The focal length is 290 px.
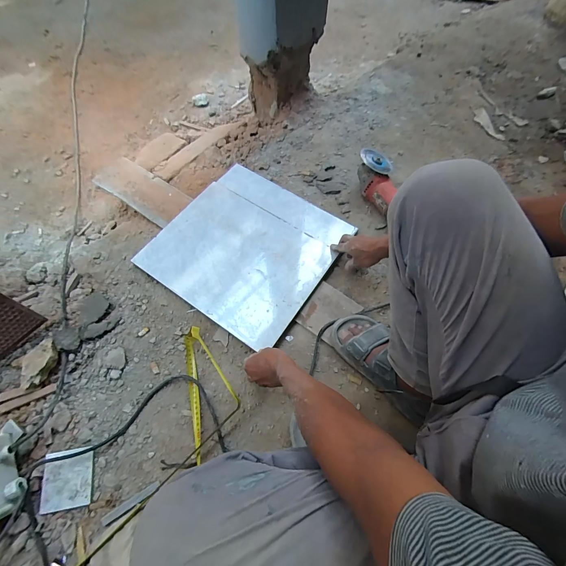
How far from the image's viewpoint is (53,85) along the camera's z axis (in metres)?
1.21

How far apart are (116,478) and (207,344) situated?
285 mm

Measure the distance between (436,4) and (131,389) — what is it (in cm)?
241.7

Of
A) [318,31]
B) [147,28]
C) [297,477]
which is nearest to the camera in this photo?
[297,477]

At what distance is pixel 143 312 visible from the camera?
0.67 m

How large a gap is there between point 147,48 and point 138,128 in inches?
20.67

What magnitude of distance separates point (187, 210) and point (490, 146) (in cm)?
93.8

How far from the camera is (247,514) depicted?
0.779 feet

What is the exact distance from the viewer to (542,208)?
0.32m

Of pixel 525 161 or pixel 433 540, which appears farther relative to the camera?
pixel 525 161

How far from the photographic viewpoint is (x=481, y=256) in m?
0.28

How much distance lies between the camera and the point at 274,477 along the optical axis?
10.87 inches

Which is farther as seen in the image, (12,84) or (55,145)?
(12,84)

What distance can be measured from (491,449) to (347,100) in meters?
1.07

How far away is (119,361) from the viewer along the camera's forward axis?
60.0cm

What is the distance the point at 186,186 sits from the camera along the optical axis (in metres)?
0.84

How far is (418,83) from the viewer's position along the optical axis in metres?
1.06

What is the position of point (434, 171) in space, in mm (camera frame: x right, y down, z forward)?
(154, -113, 296)

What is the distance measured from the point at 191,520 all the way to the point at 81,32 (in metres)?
1.99

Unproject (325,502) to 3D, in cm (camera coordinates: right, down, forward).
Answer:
(3.8, 19.7, 26.1)

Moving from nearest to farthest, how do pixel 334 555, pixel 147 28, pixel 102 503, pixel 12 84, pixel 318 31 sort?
pixel 334 555, pixel 102 503, pixel 318 31, pixel 12 84, pixel 147 28

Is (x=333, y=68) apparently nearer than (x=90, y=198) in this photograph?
No

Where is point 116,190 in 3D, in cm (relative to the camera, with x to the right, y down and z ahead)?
(-46.3, -25.8, 81.0)
